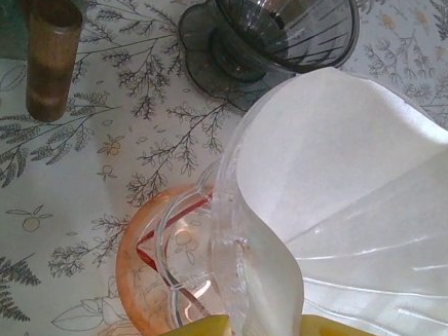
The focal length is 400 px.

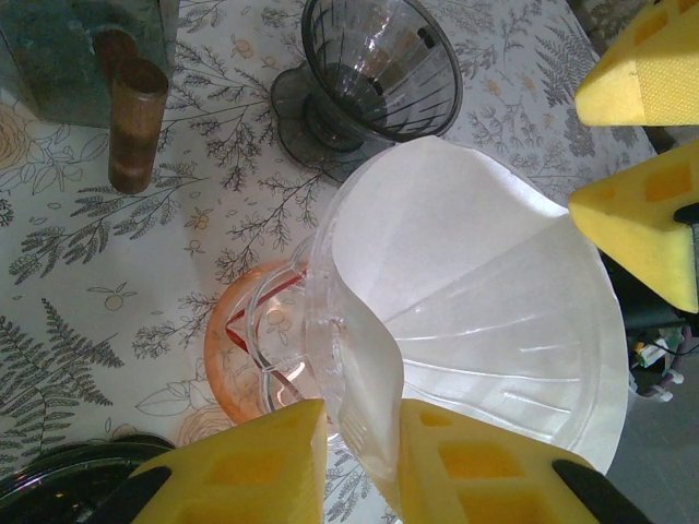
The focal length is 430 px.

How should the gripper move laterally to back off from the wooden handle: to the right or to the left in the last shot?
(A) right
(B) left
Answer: (A)
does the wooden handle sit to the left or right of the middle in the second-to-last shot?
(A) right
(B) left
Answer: (B)
